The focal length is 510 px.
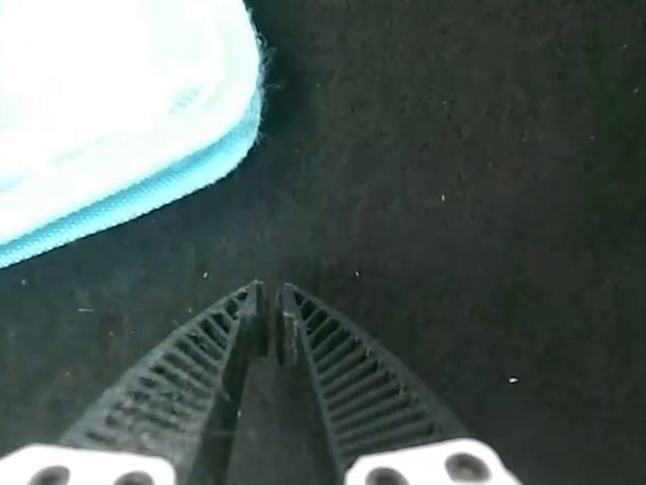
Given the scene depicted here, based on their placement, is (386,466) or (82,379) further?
(82,379)

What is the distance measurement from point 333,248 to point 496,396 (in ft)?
0.196

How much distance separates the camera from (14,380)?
146 mm

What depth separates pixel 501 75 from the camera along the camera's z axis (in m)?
0.149

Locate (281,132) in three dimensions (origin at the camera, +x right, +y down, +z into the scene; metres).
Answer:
(-0.012, -0.033, 0.150)

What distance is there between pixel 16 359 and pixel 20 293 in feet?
0.062

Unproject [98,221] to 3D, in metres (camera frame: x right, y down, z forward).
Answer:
(-0.065, -0.006, 0.146)

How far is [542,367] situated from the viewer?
143mm

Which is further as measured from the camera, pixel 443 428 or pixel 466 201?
pixel 466 201

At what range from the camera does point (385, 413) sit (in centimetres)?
9.4

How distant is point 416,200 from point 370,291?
2.9cm

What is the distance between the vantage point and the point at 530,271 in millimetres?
145

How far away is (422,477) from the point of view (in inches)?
3.08

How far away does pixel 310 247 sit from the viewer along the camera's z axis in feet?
0.482

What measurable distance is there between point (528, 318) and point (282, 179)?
79 millimetres

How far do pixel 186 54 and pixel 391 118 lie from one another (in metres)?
0.063

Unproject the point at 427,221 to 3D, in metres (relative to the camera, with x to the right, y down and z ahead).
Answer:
(0.030, -0.006, 0.147)

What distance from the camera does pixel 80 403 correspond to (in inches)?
5.70

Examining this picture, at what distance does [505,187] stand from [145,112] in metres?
0.106

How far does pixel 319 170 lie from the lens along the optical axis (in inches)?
5.84
